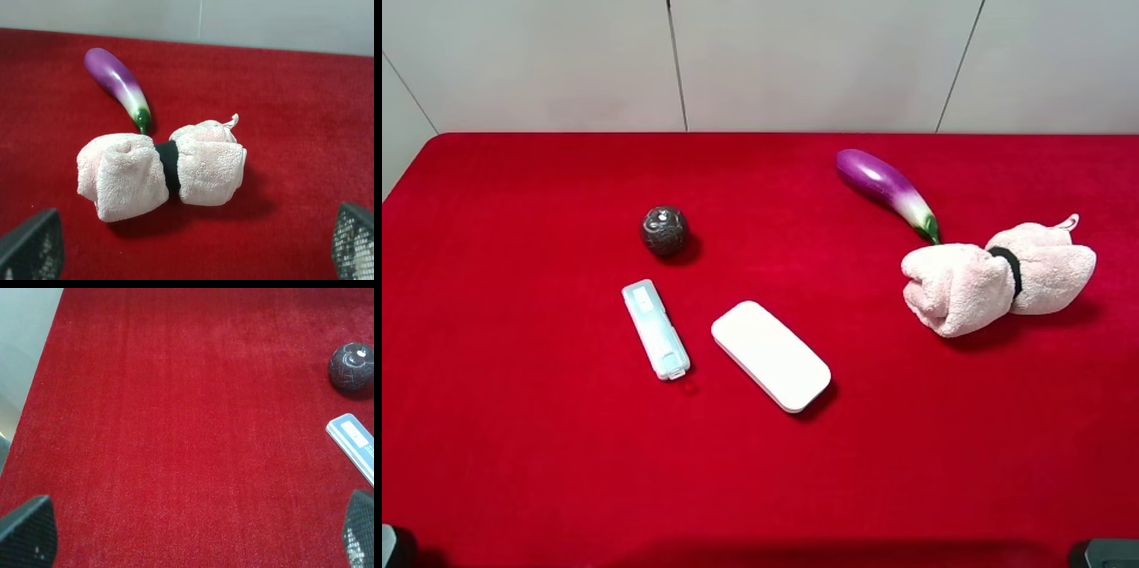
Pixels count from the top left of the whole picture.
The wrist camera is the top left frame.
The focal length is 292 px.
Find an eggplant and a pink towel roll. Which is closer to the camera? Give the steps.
Eggplant: at (114, 82), depth ≈ 49.3 cm
Pink towel roll: at (132, 178), depth ≈ 31.9 cm
Compare the depths: 31.9 < 49.3
Closer to the camera: pink towel roll
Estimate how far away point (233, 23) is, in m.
0.62
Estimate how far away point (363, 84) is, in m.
0.57
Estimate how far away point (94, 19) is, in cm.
64.8
